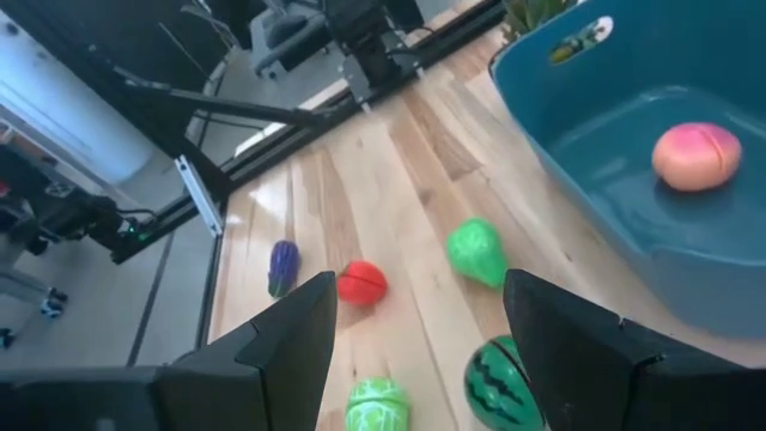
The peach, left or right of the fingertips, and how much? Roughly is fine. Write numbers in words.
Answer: right twenty-two centimetres
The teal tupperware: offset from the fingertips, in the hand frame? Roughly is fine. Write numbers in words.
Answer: right twenty-six centimetres, up six centimetres, forward twenty-nine centimetres
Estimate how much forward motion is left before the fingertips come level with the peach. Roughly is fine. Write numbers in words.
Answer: nineteen centimetres
